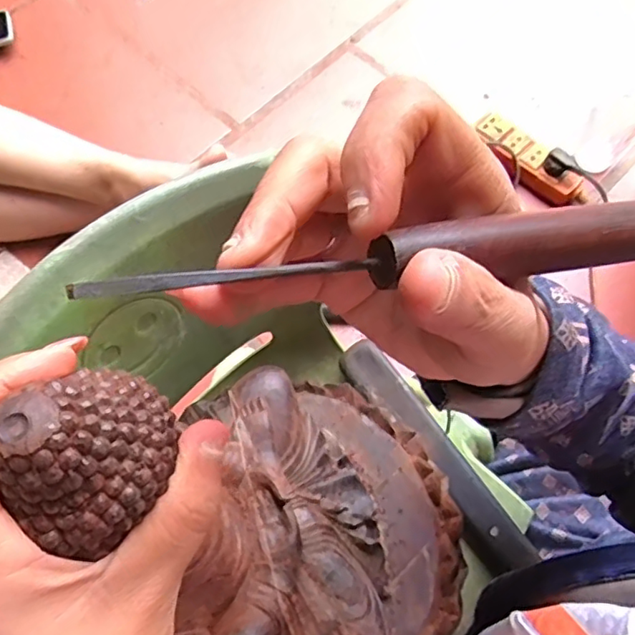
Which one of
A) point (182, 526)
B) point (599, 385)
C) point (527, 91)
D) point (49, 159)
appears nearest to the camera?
point (182, 526)

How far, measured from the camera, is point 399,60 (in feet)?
3.511

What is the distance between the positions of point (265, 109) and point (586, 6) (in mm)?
489

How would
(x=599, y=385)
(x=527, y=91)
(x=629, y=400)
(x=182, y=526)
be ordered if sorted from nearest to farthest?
1. (x=182, y=526)
2. (x=599, y=385)
3. (x=629, y=400)
4. (x=527, y=91)

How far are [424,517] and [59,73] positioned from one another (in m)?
1.004

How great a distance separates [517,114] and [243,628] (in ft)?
3.138

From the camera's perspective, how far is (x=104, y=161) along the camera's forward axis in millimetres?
761

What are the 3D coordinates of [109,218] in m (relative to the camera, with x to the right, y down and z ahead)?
(-0.115, -0.054, 0.326)

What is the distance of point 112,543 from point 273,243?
9.6cm

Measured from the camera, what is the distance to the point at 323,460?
37.4 centimetres

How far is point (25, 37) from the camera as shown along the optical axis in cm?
104.3

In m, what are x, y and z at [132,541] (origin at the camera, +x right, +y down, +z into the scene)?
(-0.052, 0.063, 0.160)

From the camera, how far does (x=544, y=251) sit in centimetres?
16.3

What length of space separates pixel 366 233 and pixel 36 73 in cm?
109.1

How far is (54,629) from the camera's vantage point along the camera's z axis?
147 millimetres

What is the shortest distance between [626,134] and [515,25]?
249 mm

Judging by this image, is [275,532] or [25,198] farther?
[25,198]

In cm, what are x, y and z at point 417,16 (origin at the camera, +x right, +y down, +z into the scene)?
(17.2, -51.5, 100.4)

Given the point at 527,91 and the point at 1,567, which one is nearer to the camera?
the point at 1,567

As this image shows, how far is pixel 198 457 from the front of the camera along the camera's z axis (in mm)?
167

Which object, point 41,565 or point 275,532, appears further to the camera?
point 275,532

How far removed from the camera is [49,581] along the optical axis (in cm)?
14.8

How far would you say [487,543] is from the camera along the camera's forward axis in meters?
0.442
